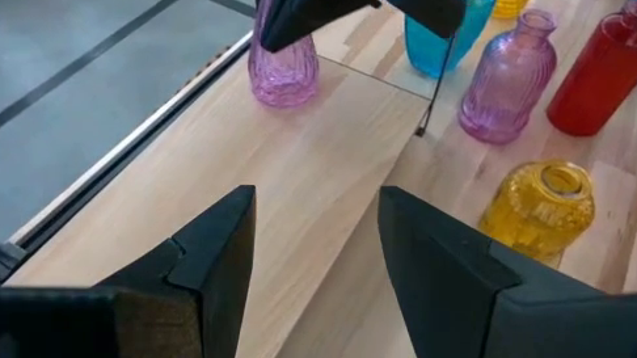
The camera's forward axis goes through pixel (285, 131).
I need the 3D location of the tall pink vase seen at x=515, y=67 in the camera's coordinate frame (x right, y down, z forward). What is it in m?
(0.201, -0.055, 0.367)
